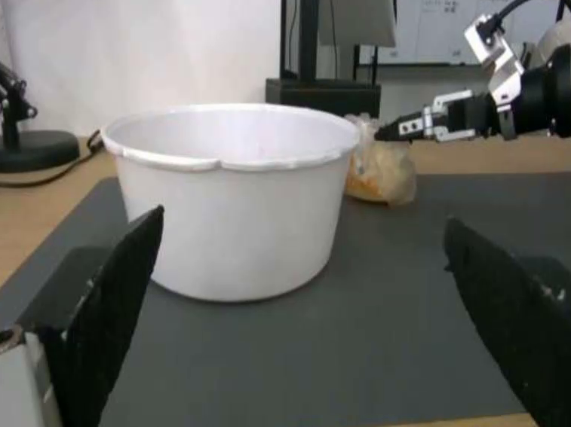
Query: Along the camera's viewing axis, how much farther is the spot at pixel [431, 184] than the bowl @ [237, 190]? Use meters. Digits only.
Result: 0.297
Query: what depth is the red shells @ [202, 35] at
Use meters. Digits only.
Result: not in view
